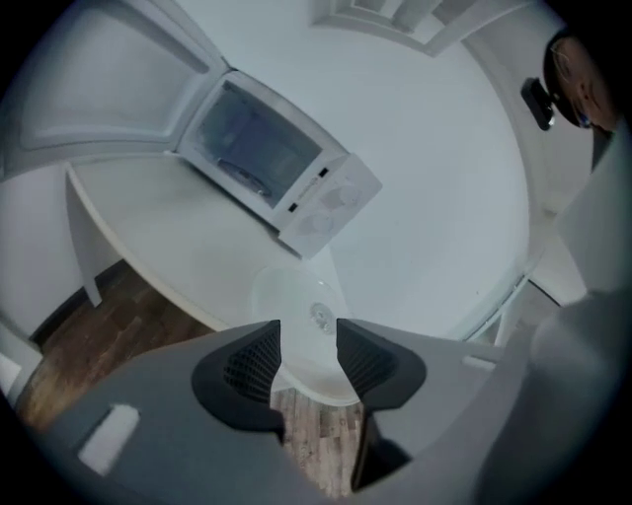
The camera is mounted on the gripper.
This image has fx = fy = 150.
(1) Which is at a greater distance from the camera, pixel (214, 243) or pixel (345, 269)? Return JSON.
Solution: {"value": "pixel (345, 269)"}
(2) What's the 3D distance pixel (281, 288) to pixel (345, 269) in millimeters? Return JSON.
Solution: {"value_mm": 591}
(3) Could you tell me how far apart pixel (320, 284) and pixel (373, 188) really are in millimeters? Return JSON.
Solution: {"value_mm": 231}
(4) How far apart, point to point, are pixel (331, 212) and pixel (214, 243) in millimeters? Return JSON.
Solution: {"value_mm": 217}
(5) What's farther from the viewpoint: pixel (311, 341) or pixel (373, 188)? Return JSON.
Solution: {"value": "pixel (373, 188)"}
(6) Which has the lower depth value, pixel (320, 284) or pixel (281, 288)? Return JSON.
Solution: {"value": "pixel (281, 288)"}
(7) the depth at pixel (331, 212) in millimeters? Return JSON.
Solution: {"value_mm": 294}
